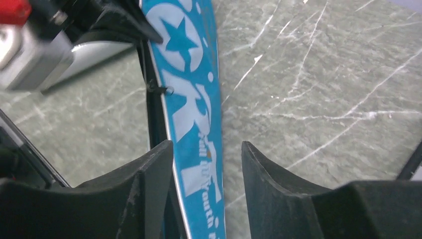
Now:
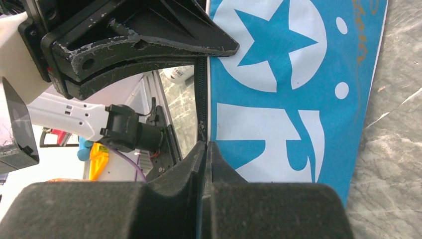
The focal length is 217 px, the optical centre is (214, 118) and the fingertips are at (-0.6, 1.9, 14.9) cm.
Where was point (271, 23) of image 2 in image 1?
[178, 30]
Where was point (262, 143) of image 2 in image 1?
[185, 97]
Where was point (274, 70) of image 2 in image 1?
[183, 57]
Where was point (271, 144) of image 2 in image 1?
[189, 99]
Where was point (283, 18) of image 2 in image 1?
[183, 29]
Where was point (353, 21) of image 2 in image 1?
[209, 43]
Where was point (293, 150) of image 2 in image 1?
[199, 104]
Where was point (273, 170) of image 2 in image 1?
[193, 113]
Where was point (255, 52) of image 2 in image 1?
[172, 44]
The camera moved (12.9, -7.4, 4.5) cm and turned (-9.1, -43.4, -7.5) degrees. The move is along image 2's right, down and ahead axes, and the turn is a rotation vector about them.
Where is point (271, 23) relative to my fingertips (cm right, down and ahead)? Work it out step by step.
In image 1: (178, 30)
Lens distortion: small
With the camera's turn undone = (178, 30) rotated by (9.1, 43.4, 7.5) degrees = (387, -33)
Shift in x = 387 − 271 = 116 px
Pixels from centre = 387 − 214 = 173 px
Depth = (focal length × move right − pixels from centre × move ahead) ÷ shift = (217 × 12.9 − 173 × 4.5) ÷ 116 = (2799.3 − 778.5) ÷ 116 = 2020.8 ÷ 116 = 17.4 cm
Right of the camera = (x − centre x) × depth ÷ focal length = (271 − 214) × 17.4 ÷ 217 = 4.6 cm
Down from the camera = (y − centre y) × depth ÷ focal length = (23 − 118) × 17.4 ÷ 217 = -7.6 cm
From the fingertips = (right, down, depth) − fingertips = (4.6, -7.6, 17.4) − (-0.6, 1.9, 14.9) = (5.2, -9.5, 2.5) cm
Between the fingers? no
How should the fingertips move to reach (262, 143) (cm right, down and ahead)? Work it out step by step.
In image 1: (185, 97)
Lens distortion: small
With the camera's turn undone = (185, 97) rotated by (9.1, 43.4, 7.5) degrees = (380, 59)
Shift in x = 380 − 262 = 118 px
Pixels from centre = 380 − 214 = 166 px
Depth = (focal length × move right − pixels from centre × move ahead) ÷ shift = (217 × 12.9 − 166 × 4.5) ÷ 118 = (2799.3 − 747) ÷ 118 = 2052.3 ÷ 118 = 17.4 cm
Right of the camera = (x − centre x) × depth ÷ focal length = (262 − 214) × 17.4 ÷ 217 = 3.8 cm
Down from the camera = (y − centre y) × depth ÷ focal length = (143 − 118) × 17.4 ÷ 217 = 2.0 cm
From the fingertips = (right, down, depth) − fingertips = (3.8, 2.0, 17.4) − (-0.6, 1.9, 14.9) = (4.4, 0.1, 2.5) cm
Between the fingers? no
